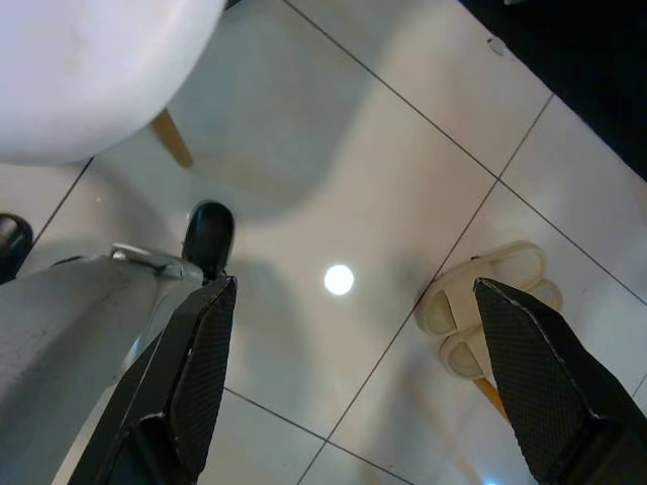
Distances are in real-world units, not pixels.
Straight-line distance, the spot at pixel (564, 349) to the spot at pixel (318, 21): 0.647 m.
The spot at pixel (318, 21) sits 0.620 m from the camera.
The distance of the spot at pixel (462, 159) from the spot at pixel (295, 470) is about 0.625 m.
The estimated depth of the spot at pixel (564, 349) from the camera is 0.078 m.
